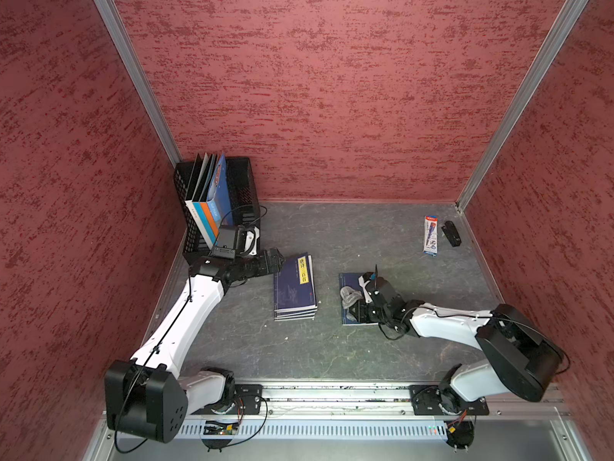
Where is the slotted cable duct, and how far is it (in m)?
(348, 429), 0.718 m
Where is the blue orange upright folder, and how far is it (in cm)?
(220, 198), 83.6 cm
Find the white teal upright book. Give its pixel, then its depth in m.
(197, 203), 0.802 m
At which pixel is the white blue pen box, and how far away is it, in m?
(430, 221), 1.156 m
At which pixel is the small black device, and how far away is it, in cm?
(449, 229), 109.7 cm
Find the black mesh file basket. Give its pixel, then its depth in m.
(246, 201), 1.158 m
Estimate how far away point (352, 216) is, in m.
1.19
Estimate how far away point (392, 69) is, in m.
0.83
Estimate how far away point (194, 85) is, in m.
0.88
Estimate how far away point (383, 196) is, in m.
1.24
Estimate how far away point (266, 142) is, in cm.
103.0
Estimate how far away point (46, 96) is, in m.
0.57
